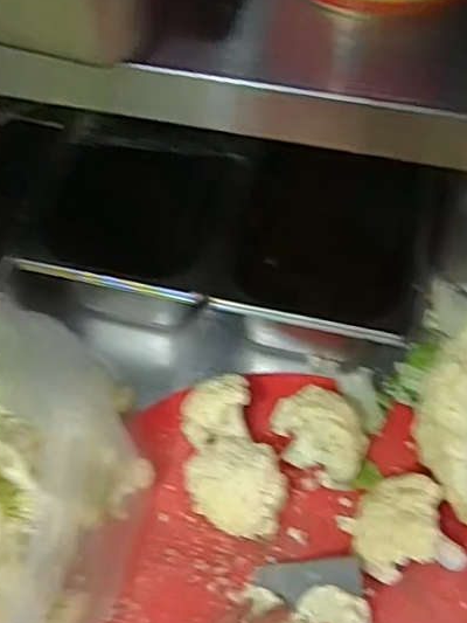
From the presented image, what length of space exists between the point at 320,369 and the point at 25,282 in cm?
28.5

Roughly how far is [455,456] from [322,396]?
0.392 ft

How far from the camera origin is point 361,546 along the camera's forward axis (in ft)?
1.607

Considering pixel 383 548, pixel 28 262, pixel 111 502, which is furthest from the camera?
pixel 28 262

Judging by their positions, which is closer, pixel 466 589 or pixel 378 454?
pixel 466 589

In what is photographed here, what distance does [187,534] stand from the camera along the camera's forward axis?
532 mm

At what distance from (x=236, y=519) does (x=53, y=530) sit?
0.142 meters

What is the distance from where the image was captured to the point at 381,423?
575 mm

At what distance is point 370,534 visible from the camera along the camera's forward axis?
1.587 feet

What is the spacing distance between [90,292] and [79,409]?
6.93 inches

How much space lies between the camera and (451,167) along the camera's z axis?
593mm

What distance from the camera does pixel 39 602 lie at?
440 mm

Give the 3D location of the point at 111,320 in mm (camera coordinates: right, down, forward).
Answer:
(-119, 11, 647)

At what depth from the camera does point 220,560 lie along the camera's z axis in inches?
20.48

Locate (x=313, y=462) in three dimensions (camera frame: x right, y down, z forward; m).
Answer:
(0.067, 0.126, 0.541)

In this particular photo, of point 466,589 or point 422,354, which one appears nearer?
point 466,589

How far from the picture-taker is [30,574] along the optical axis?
434 millimetres

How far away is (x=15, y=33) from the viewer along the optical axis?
413 mm

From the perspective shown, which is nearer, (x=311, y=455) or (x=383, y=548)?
(x=383, y=548)

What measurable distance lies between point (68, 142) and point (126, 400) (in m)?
0.245

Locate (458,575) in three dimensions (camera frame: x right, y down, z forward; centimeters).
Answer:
(18.0, 21.1, 51.1)

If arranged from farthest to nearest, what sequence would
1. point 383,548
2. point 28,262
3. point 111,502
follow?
point 28,262 → point 111,502 → point 383,548

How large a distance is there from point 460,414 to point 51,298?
0.380 m
